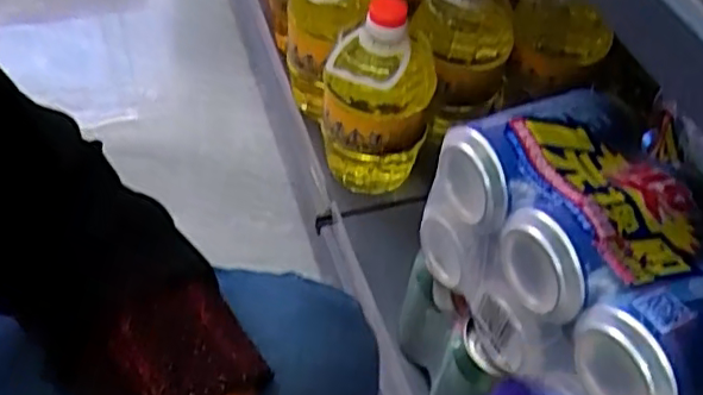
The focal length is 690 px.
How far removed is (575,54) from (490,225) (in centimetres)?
33.4

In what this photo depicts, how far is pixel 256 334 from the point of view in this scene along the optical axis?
0.338 metres

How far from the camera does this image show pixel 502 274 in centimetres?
39.5

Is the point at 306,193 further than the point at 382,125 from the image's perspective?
Yes

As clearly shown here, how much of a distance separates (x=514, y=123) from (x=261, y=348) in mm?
188

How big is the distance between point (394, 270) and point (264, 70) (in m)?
0.331

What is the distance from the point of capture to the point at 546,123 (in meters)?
0.395

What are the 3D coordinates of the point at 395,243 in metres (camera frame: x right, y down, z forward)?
(0.043, 0.045, 0.672)

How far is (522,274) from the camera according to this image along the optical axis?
0.375 m

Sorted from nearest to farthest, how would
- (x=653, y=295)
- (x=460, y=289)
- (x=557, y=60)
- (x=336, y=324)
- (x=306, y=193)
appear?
1. (x=653, y=295)
2. (x=336, y=324)
3. (x=460, y=289)
4. (x=557, y=60)
5. (x=306, y=193)

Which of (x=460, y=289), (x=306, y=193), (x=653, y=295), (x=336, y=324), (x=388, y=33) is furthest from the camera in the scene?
(x=306, y=193)

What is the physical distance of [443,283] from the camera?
465mm

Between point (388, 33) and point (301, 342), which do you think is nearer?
point (301, 342)

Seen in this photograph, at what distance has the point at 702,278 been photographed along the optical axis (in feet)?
1.097

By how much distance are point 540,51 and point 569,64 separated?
0.116 ft

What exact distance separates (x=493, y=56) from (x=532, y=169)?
0.340 m

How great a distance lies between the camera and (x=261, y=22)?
0.833 metres

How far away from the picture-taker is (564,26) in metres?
0.628

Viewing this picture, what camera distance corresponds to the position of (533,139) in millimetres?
389

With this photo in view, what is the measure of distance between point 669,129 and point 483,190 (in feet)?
0.728

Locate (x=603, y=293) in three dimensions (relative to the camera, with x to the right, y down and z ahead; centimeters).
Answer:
(12.4, 4.7, 33.6)

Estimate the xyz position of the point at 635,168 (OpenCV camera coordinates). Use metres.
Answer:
(0.158, -0.016, 0.380)

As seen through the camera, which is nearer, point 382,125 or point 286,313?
point 286,313
